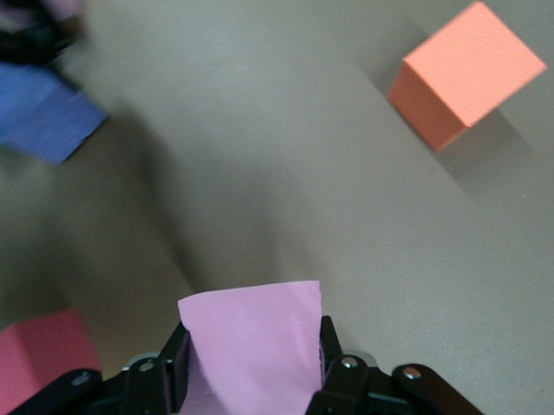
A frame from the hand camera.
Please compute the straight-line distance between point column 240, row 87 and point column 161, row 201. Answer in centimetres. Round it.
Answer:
12 centimetres
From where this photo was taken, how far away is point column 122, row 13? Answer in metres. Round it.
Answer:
0.32 metres
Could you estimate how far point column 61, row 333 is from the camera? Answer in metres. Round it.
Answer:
0.27 metres
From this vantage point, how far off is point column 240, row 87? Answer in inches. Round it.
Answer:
12 inches
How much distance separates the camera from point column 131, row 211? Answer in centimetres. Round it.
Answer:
29 centimetres
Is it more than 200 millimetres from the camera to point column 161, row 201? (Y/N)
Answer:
Y
